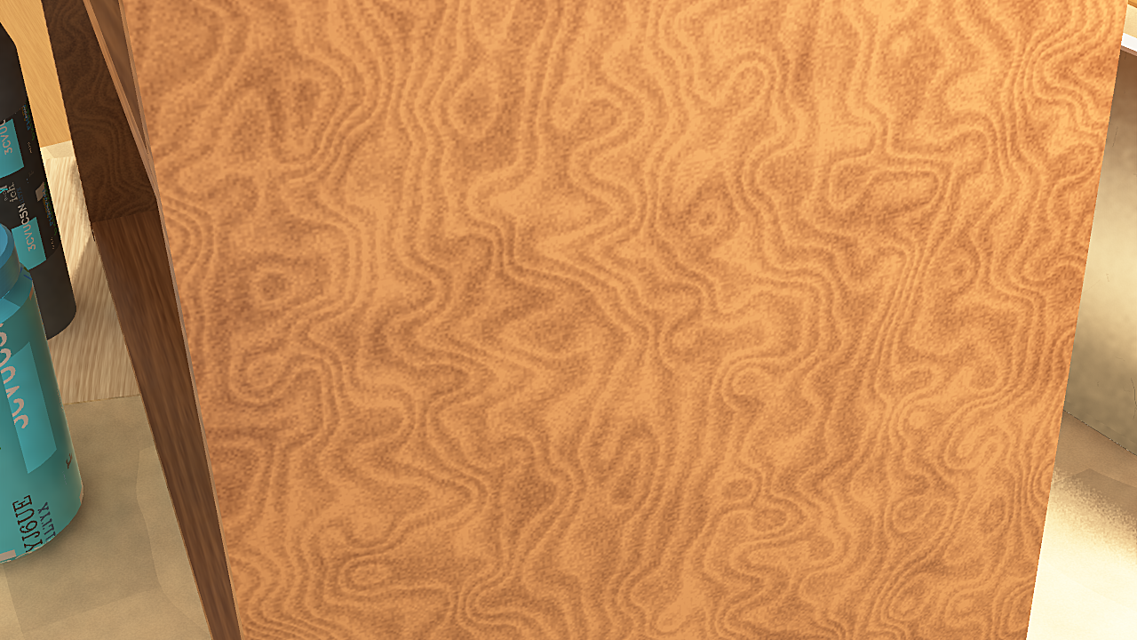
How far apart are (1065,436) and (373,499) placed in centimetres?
39.6

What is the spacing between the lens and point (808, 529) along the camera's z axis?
0.478 meters

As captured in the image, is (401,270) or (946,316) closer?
(401,270)

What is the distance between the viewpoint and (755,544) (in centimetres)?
47.3

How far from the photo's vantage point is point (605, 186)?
392 mm

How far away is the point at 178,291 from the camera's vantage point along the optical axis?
365 mm

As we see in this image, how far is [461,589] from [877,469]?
0.409 feet

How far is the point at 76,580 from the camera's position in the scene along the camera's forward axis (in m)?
0.657

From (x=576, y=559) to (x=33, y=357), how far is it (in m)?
0.283

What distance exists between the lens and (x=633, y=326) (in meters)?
0.417

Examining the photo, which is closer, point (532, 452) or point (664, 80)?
point (664, 80)

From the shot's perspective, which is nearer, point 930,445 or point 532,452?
point 532,452

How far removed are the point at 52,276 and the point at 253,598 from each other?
1.379 feet

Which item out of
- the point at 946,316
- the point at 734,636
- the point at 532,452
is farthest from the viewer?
the point at 734,636

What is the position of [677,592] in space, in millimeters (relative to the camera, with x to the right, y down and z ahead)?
(31, 77, 471)

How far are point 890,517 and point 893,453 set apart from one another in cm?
2.4

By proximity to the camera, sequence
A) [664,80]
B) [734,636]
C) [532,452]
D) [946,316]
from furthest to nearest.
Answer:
[734,636] > [946,316] > [532,452] > [664,80]

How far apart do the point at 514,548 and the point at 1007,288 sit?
0.500 feet

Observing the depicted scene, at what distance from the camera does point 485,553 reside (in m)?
0.437

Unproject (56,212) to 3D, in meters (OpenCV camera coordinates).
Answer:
(-0.278, -0.059, 0.906)

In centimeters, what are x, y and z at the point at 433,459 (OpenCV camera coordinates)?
(-3.4, 3.5, 41.5)

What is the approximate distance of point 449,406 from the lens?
0.409 metres

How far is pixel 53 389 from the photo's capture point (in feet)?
2.156
